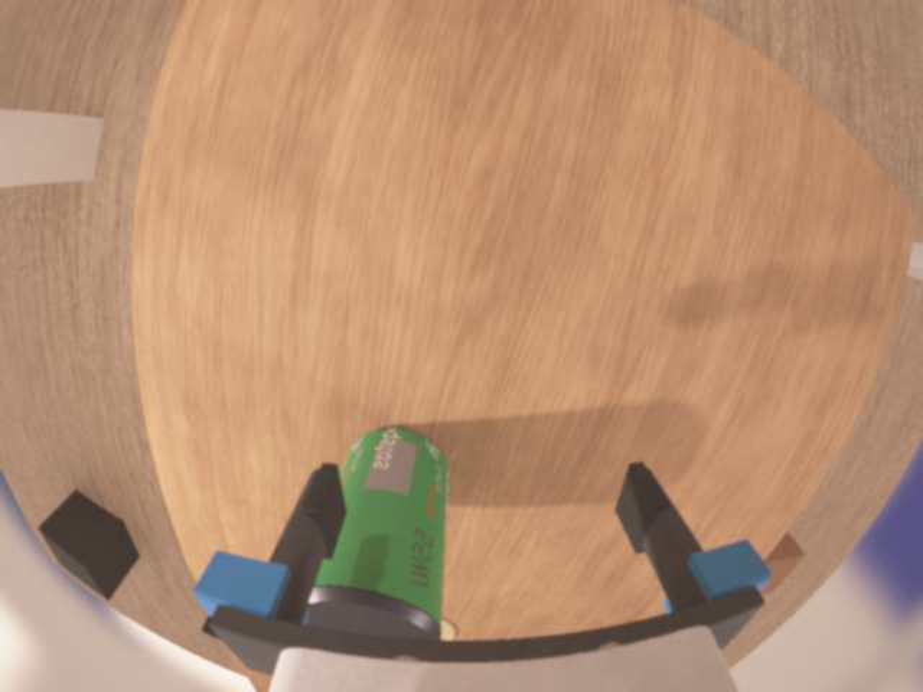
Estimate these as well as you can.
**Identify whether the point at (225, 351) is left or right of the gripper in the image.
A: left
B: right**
A

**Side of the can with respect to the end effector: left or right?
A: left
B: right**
A

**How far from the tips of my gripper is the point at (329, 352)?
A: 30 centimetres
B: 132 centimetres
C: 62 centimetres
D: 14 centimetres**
D

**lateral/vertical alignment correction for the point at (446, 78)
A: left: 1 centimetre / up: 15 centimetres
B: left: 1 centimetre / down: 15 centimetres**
A

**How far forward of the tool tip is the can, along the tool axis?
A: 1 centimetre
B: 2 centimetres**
B

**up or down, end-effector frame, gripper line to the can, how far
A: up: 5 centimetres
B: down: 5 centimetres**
B

